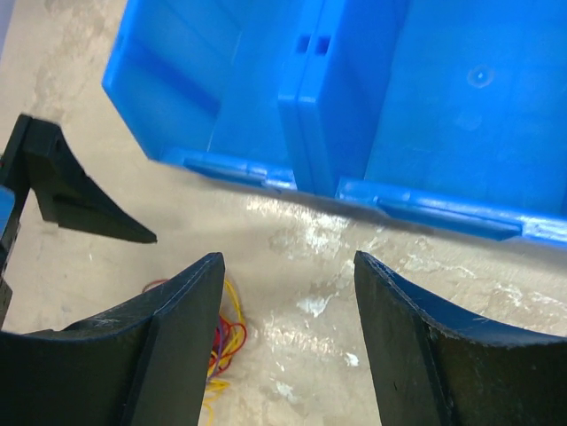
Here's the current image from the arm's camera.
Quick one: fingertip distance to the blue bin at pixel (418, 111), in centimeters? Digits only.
17.3
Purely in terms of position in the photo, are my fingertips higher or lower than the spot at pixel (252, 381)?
higher
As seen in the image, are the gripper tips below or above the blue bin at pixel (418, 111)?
below
